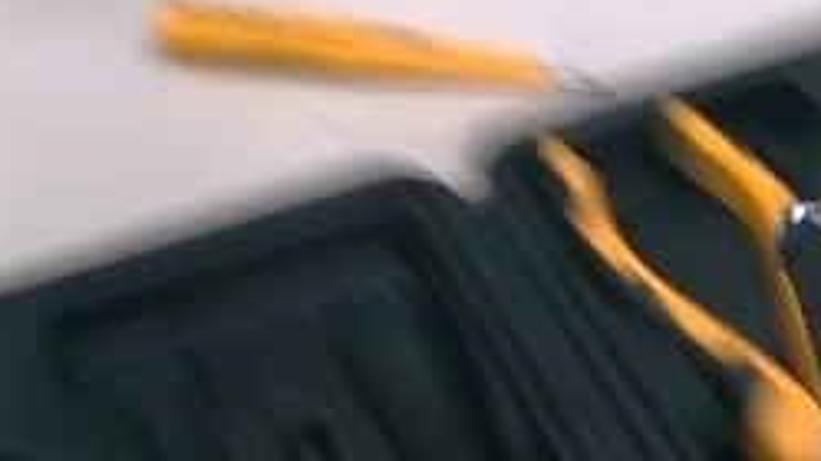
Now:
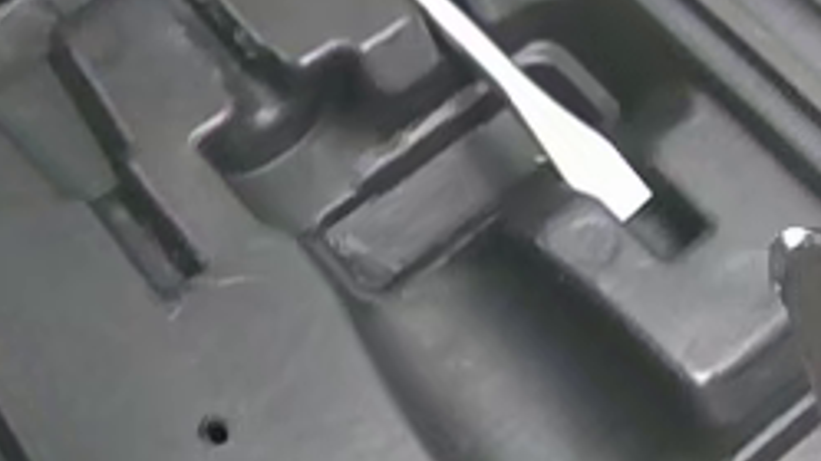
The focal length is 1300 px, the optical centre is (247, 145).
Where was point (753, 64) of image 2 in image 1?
out of view
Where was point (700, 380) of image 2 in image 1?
out of view
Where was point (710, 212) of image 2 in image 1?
out of view
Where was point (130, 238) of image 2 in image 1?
out of view
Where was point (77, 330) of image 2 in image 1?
out of view
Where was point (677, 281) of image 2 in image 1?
out of view
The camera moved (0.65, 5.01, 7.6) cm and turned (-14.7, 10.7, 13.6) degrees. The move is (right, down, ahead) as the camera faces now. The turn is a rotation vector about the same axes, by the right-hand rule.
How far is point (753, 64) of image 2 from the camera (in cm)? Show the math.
In image 1: out of view, so can't triangulate
Depth ~ 16.7 cm
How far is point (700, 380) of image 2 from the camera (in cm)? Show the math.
In image 1: out of view, so can't triangulate
Depth ~ 15.1 cm
